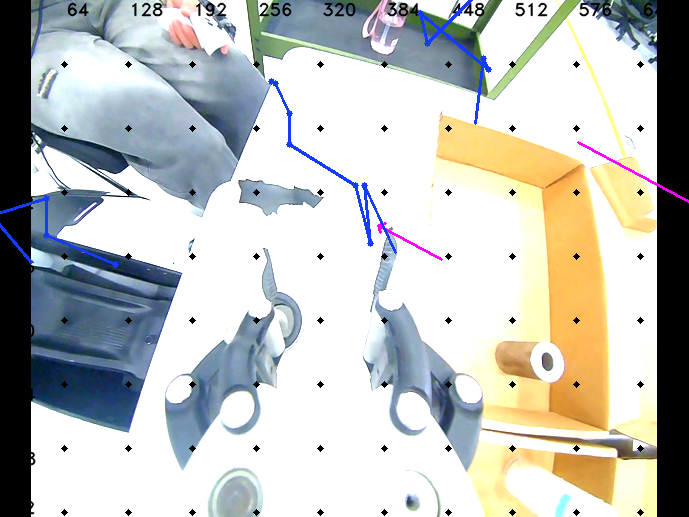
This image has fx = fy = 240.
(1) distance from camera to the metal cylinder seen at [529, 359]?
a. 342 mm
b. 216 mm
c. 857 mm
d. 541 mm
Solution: b
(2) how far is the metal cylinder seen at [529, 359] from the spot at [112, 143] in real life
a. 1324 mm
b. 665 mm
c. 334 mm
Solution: b
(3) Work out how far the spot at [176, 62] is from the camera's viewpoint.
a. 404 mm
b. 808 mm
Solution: a
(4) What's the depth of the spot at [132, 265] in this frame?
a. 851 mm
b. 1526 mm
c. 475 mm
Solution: c
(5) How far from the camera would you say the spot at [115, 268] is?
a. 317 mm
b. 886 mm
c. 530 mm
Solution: c
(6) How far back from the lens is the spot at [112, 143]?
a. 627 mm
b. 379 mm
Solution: b
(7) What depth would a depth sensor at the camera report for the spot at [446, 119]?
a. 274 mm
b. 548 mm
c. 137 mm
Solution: a
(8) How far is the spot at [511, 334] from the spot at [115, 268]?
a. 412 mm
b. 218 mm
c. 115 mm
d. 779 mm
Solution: d
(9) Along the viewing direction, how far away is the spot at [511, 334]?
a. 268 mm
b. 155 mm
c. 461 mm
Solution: a
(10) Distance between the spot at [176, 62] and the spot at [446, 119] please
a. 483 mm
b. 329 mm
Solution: a
